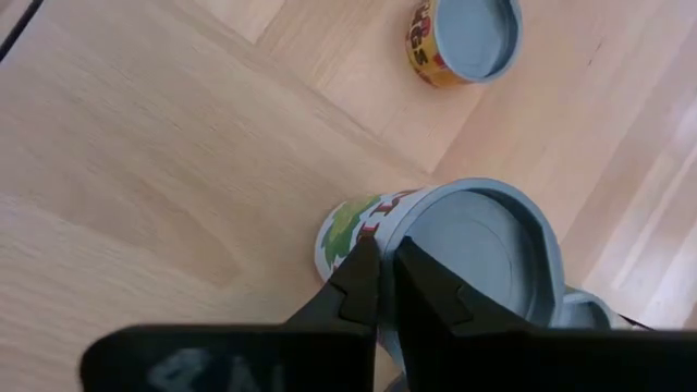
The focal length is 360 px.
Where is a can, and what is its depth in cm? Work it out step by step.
Position in the image: (463, 34)
Endpoints: (406, 43), (520, 43)
Apparent size = 520 - 406 = 114 px
True size ≈ 7.0 cm
Depth = focal length × true size / apparent size = 360 × 7.0 / 114 = 22.1 cm
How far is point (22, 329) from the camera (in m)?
0.140
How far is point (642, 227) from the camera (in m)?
0.330
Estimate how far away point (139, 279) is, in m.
0.152
